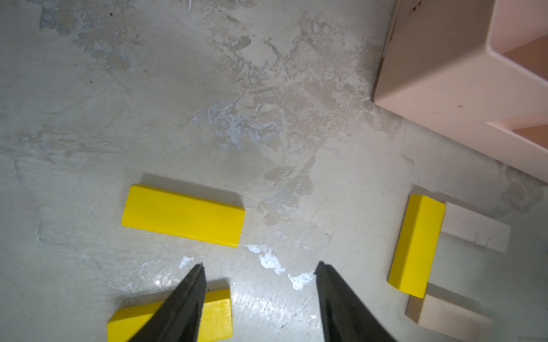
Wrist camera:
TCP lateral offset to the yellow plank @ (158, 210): 0.085 meters to the left.
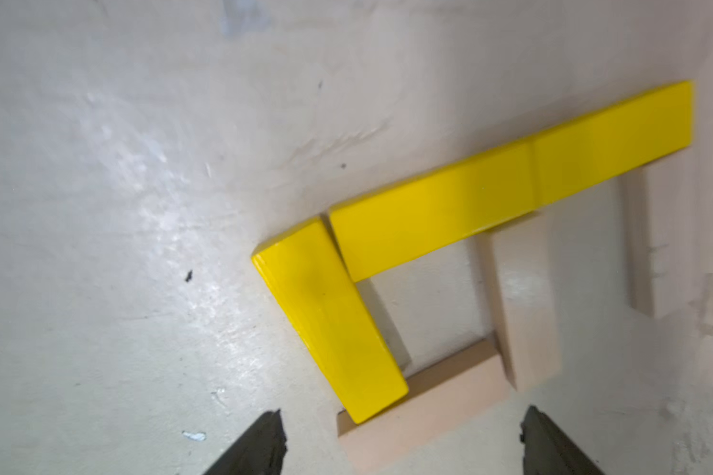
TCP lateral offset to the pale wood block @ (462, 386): 0.029 meters to the right.
